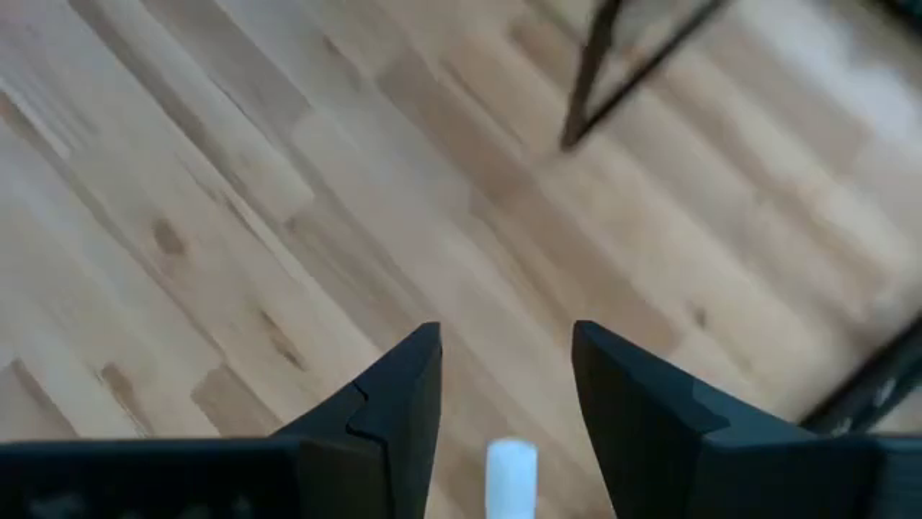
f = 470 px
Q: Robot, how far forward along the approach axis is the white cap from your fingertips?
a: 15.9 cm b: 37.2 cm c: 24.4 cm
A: a: 15.9 cm
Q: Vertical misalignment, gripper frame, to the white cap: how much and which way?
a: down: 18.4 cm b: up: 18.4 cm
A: a: down: 18.4 cm
